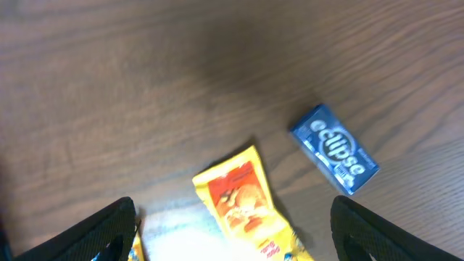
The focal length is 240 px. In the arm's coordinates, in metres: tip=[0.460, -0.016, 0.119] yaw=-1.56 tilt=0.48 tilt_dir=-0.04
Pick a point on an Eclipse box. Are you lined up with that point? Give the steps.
Eclipse box: pixel (335, 148)
Going straight down, the gripper lands at: (226, 175)
Error right in the picture ≈ 0.095 m
Error up in the picture ≈ 0.025 m
Picture right, in the arm's axes = (cos(yaw), sin(yaw)) = (cos(-1.56), sin(-1.56)) = (0.011, -1.000)
Picture up, in the arm's axes = (-sin(yaw), cos(yaw)) = (1.000, 0.011)
Move = error right × picture right + error up × picture up = 0.095 × (0.011, -1.000) + 0.025 × (1.000, 0.011) = (0.026, -0.095) m
Goal = tip + move = (0.460, -0.016) + (0.026, -0.095) = (0.486, -0.111) m
Distance to move = √(0.026² + (-0.095)²) = 0.098 m
Lined up (within 0.02 m)? 0.098 ≥ 0.02, so no
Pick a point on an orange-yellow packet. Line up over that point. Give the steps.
Orange-yellow packet: pixel (246, 196)
Going straight down, the gripper lands at: (226, 175)
Error right in the picture ≈ 0.018 m
Error up in the picture ≈ -0.016 m
Picture right, in the arm's axes = (cos(yaw), sin(yaw)) = (cos(-1.56), sin(-1.56)) = (0.011, -1.000)
Picture up, in the arm's axes = (-sin(yaw), cos(yaw)) = (1.000, 0.011)
Move = error right × picture right + error up × picture up = 0.018 × (0.011, -1.000) + (-0.016) × (1.000, 0.011) = (-0.016, -0.018) m
Goal = tip + move = (0.460, -0.016) + (-0.016, -0.018) = (0.444, -0.034) m
Distance to move = √((-0.016)² + (-0.018)²) = 0.024 m
Lined up to begin with (within 0.02 m)? 0.024 ≥ 0.02, so no
